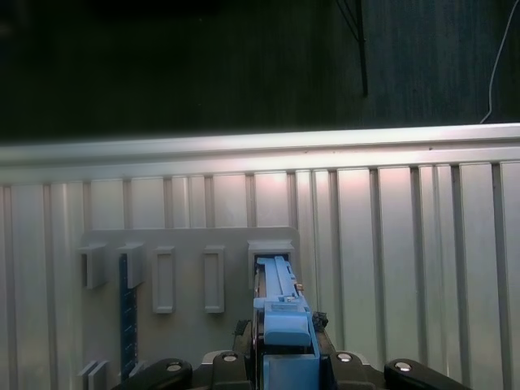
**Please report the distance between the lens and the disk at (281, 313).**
0.131 meters

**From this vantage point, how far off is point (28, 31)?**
1.006 meters

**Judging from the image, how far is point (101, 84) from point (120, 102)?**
0.090 meters

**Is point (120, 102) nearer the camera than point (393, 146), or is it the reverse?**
point (393, 146)

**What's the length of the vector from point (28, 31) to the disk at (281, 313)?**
1.282 meters

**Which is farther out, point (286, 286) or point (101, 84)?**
point (101, 84)

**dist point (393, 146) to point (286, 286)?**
0.198 meters

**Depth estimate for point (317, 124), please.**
1.128 meters

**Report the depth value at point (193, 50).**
1.135 meters

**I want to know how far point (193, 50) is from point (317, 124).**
0.515 meters

